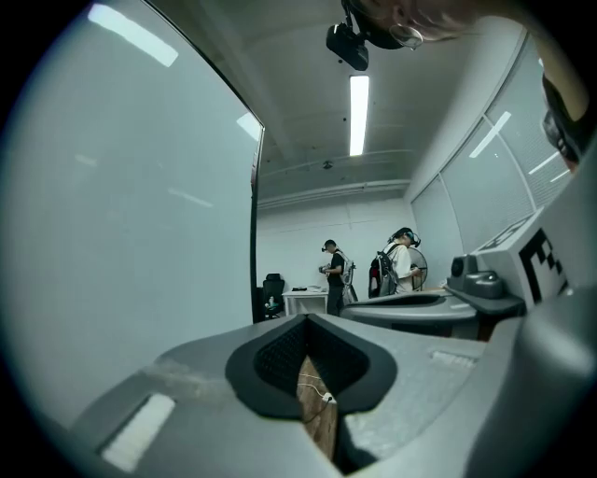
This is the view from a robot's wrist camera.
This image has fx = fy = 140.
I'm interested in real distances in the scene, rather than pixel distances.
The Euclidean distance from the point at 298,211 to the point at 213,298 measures 323.6 centimeters.
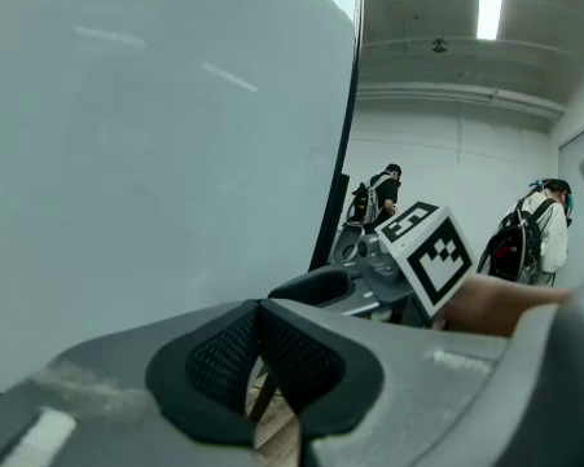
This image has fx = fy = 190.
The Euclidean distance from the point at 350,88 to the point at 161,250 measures 38.9 centimeters.
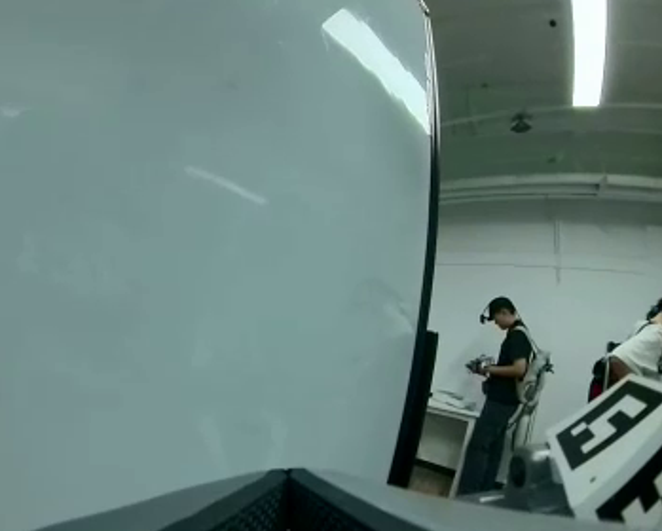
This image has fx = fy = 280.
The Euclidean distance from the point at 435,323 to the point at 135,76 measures 311.0 centimeters.
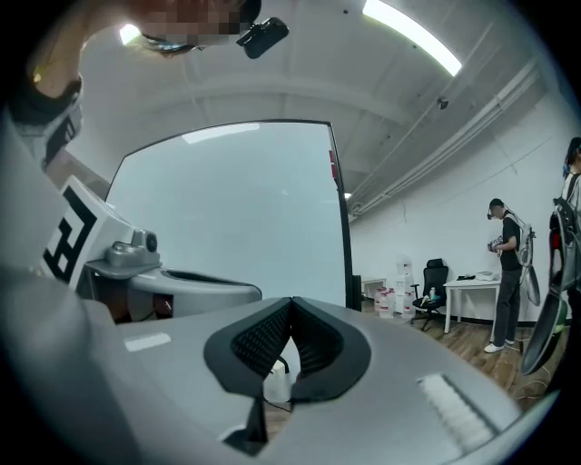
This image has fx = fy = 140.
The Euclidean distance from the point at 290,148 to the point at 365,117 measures 316.7 centimeters.
